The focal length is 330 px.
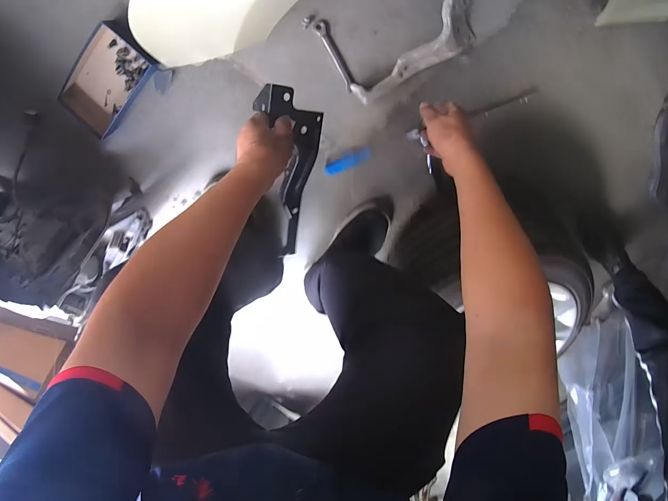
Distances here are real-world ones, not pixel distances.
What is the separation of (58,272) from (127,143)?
0.332 metres

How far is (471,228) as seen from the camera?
1.163 feet

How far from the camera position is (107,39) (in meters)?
0.456

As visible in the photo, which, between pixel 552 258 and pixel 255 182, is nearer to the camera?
pixel 255 182

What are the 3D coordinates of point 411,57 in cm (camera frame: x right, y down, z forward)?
(15.4, -35.4, 52.2)

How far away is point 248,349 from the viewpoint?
1206 millimetres

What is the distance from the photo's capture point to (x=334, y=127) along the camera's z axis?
634 mm

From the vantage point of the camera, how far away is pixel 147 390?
209 millimetres

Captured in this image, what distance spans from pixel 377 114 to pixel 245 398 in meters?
1.138

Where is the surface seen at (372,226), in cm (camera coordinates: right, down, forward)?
(8.7, -5.2, 72.8)

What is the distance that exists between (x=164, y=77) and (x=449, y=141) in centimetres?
54.7

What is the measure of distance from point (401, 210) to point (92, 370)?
0.684 m

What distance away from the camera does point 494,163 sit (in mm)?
659

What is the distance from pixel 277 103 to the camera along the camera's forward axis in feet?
1.451

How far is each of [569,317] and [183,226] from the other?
2.810 feet

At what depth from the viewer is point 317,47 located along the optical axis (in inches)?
20.81

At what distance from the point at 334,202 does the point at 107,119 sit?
0.559 metres

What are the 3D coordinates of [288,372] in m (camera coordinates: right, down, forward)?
(-0.185, 0.518, 1.323)

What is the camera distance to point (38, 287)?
0.473 metres
